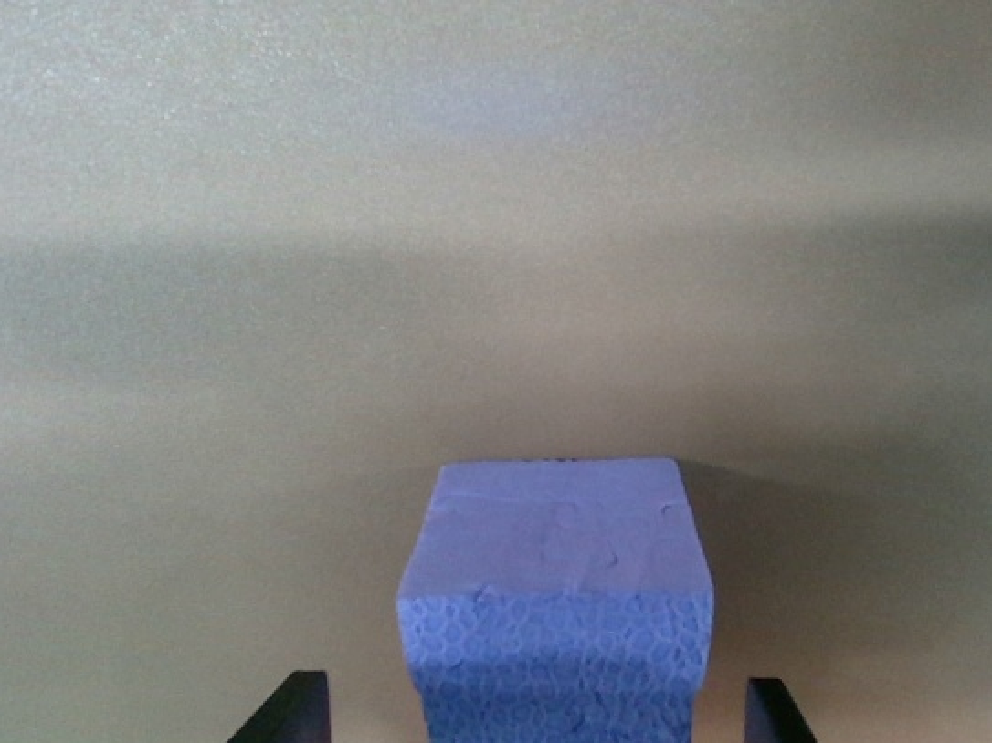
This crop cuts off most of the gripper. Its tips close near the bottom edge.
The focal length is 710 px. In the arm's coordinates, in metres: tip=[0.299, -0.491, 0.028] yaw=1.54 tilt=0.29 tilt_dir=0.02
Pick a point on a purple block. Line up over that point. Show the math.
Purple block: at (556, 639)
Where the gripper would land: (538, 713)
Gap right in the image ≈ 0.005 m
Gap up in the image ≈ 0.037 m
Image right, in the arm's axes = (cos(yaw), sin(yaw)) = (cos(1.54), sin(1.54)) = (0.031, 1.000)
Image up, in the arm's axes = (-sin(yaw), cos(yaw)) = (-1.000, 0.031)
Move = gap right * image right + gap up * image up = 0.005 * (0.031, 1.000) + 0.037 * (-1.000, 0.031) = (-0.037, 0.006) m
Goal = tip + move = (0.299, -0.491) + (-0.037, 0.006) = (0.262, -0.485) m
Distance to move = sqrt((-0.037)^2 + 0.006^2) = 0.037 m
Lined up to begin with (within 0.02 m)? 0.037 >= 0.02, so no
